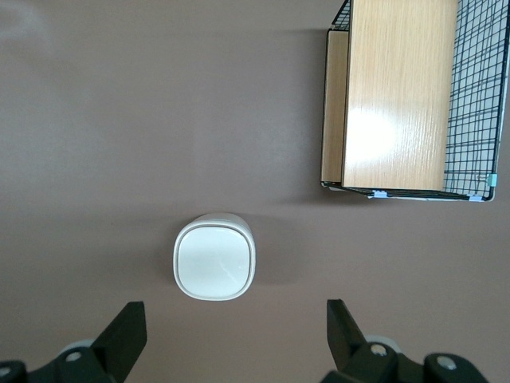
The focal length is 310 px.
The physical width of the lid seen at (x=213, y=263) comes out to 127 millimetres.
